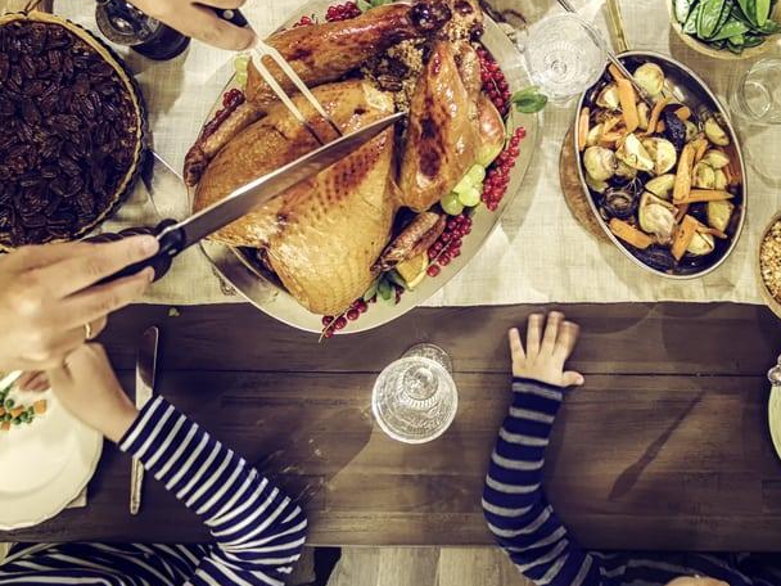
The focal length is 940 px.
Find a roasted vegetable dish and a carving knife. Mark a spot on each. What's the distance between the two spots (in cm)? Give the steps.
Roasted vegetable dish: at (659, 170), depth ≈ 103.7 cm
Carving knife: at (243, 202), depth ≈ 95.8 cm
Offset in the image plane ≈ 44.1 cm
Depth offset = 103.7 − 95.8 = 7.9 cm
Straight-line distance = √(offset in the image plane² + depth offset²) = √(44.1² + 7.9²) = 44.8 cm
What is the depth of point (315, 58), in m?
1.026
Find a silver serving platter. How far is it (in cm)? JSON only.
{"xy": [479, 215], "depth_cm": 105.3}
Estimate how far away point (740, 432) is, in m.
1.102
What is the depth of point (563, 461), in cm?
110.3
